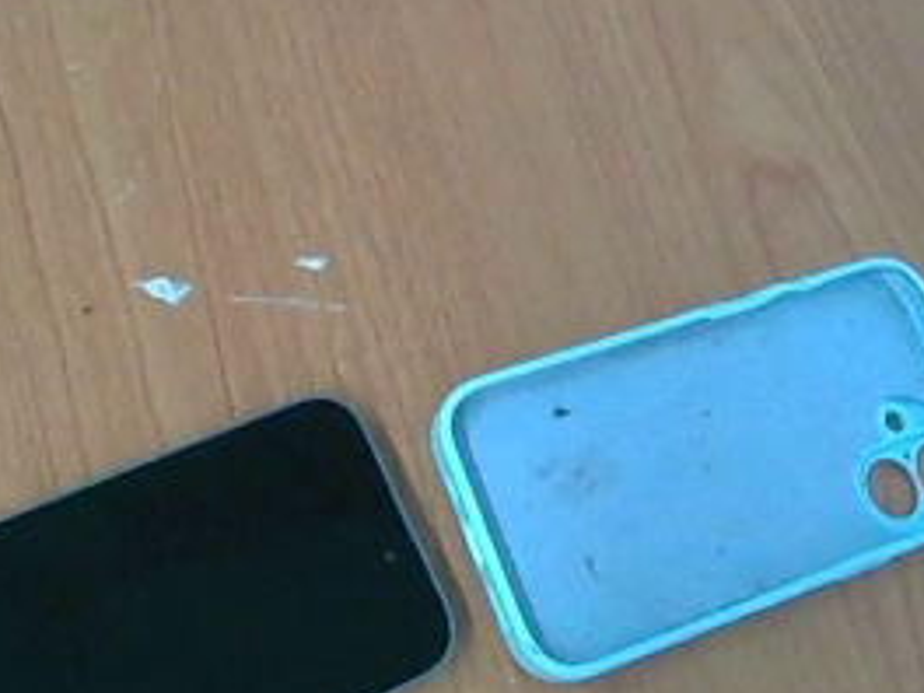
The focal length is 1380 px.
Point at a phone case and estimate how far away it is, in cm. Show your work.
Location: (659, 481)
Edge pixels: (674, 319), (780, 601)
Apparent size = √((780 - 674)² + (601 - 319)²) = 301 px
Actual size ≈ 7.6 cm
Distance from the camera = focal length × actual size / apparent size = 1380 × 7.6 / 301 = 34.8 cm
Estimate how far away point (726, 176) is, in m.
0.390
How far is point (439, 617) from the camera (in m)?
0.316
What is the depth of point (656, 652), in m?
0.334
